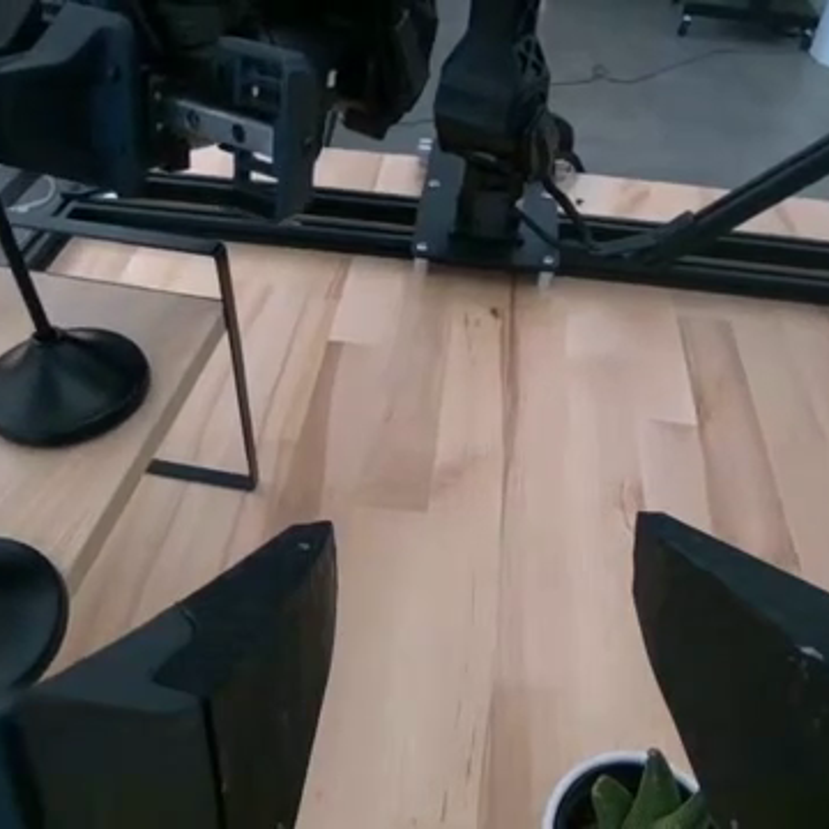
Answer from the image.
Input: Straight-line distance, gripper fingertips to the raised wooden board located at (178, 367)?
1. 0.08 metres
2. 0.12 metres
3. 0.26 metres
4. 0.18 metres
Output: 3.
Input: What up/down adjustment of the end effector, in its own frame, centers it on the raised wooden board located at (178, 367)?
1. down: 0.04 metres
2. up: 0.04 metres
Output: 1.
